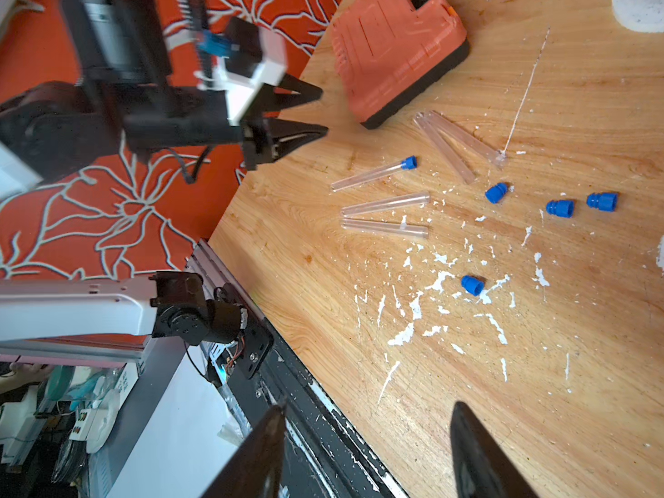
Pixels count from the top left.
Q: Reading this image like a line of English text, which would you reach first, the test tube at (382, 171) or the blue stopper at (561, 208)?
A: the test tube
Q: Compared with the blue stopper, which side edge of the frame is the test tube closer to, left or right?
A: left
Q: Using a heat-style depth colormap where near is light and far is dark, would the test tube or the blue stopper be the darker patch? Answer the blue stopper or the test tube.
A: the test tube
